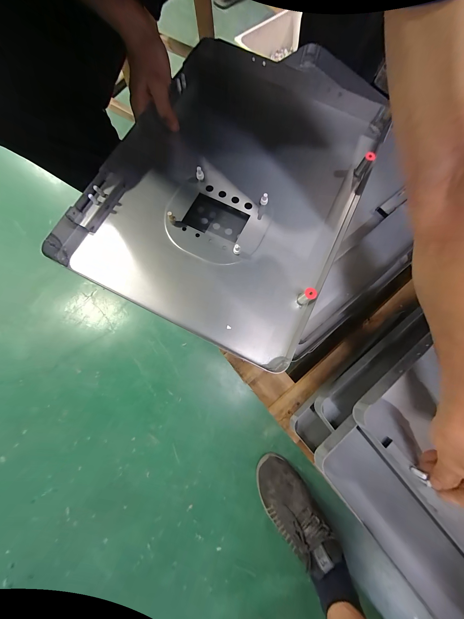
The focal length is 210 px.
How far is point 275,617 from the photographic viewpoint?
46.4cm

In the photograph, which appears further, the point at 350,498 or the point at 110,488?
the point at 110,488

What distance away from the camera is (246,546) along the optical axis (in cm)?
48.9

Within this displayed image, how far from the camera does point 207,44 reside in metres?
0.36

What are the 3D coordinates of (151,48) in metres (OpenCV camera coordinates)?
(-0.108, -0.349, 0.282)

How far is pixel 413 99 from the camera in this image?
5.69 inches

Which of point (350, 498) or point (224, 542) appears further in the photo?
point (224, 542)

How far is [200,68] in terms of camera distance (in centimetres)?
36.1

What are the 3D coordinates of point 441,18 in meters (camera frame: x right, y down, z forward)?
(0.118, -0.163, 0.118)

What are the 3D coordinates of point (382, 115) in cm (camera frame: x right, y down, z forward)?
(24.4, -31.6, 34.3)

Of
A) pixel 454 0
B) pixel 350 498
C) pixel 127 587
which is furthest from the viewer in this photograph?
pixel 127 587

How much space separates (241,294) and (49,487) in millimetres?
667

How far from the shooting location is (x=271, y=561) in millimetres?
482

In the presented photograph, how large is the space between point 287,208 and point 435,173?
7.09 inches

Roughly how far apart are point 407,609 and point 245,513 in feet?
1.29

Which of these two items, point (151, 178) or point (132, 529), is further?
point (132, 529)

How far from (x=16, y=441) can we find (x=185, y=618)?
0.56 metres

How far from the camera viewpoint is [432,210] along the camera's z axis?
0.597ft

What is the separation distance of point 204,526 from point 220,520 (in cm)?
3.9

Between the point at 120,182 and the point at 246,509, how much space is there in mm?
721

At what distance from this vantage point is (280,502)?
0.47 metres

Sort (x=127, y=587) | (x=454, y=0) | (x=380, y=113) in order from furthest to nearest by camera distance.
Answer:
(x=127, y=587), (x=380, y=113), (x=454, y=0)

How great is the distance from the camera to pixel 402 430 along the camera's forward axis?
307mm
